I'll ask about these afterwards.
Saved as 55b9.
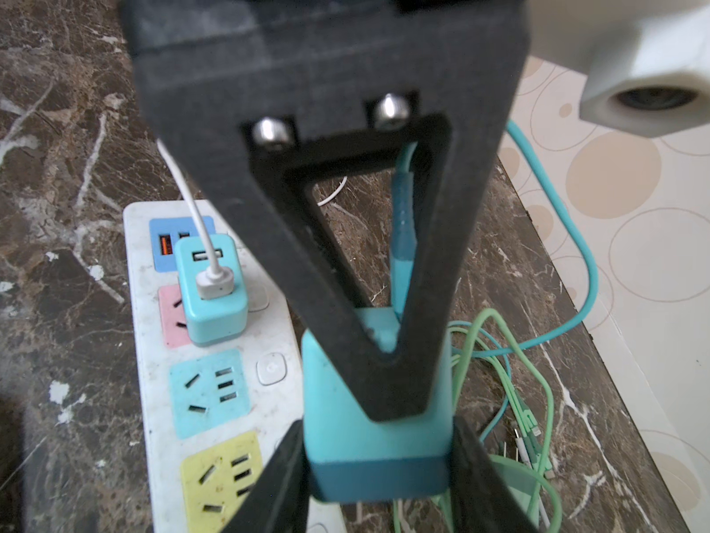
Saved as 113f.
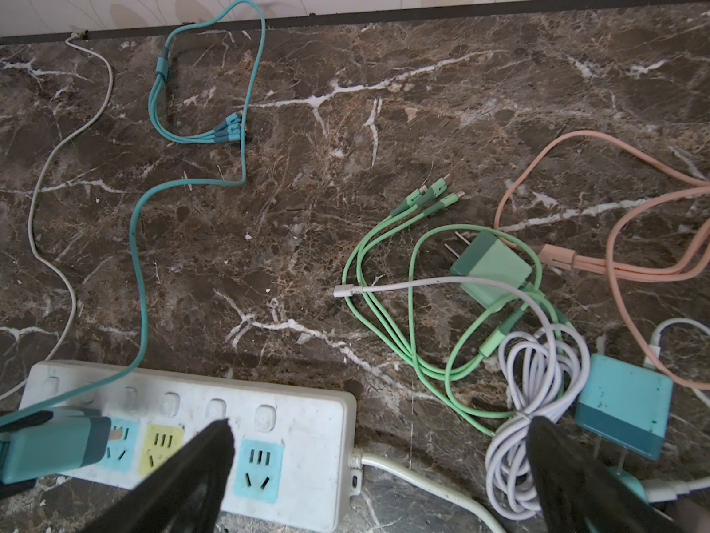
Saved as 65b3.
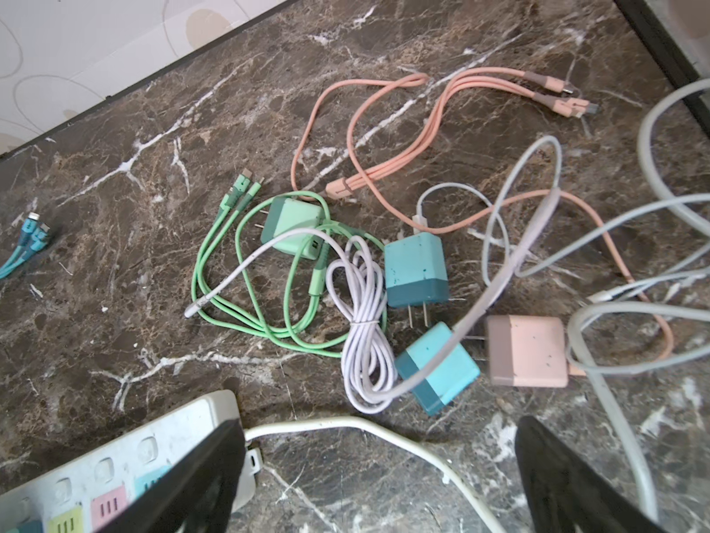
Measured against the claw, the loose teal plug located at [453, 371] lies right.
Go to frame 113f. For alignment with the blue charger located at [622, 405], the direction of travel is right.
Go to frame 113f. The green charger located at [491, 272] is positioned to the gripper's right.
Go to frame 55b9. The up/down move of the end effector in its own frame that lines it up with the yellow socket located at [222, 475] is 0.06 metres down.
